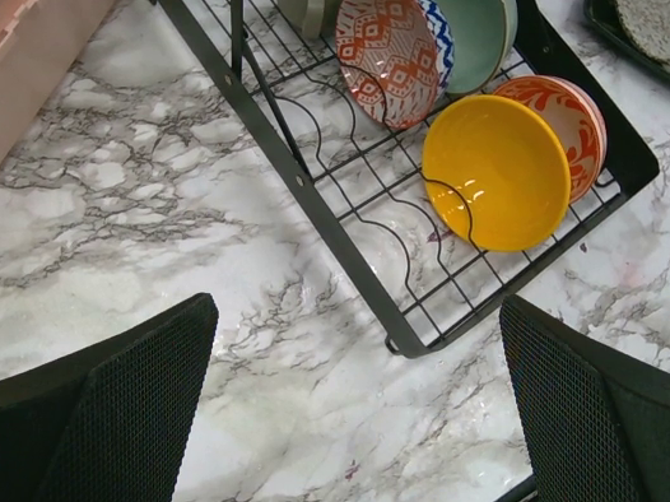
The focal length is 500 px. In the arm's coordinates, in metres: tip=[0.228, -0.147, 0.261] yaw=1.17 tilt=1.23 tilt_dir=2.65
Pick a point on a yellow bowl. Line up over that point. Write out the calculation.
Yellow bowl: pixel (491, 148)
Spot straight below the gripper: (294, 375)
Offset right in the image ≈ 0.137 m
Offset up in the image ≈ 0.169 m
Image right, in the arm's axes = (cos(yaw), sin(yaw)) = (cos(1.17), sin(1.17)) = (0.390, 0.921)
Image up, in the arm's axes = (-sin(yaw), cos(yaw)) = (-0.921, 0.390)
Move = offset right * image right + offset up * image up = 0.137 * (0.390, 0.921) + 0.169 * (-0.921, 0.390) = (-0.102, 0.192) m
Goal = tip + move = (0.228, -0.147) + (-0.102, 0.192) = (0.126, 0.045) m
Distance to move = sqrt((-0.102)^2 + 0.192^2) = 0.217 m
Lined up before the move (within 0.02 m)? 0.217 >= 0.02, so no
